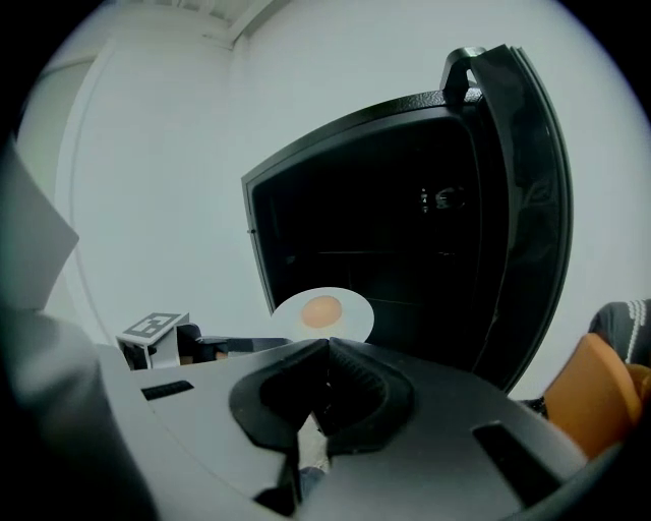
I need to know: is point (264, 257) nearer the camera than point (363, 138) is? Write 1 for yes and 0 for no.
0
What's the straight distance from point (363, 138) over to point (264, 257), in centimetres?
Roughly 26.0 centimeters.
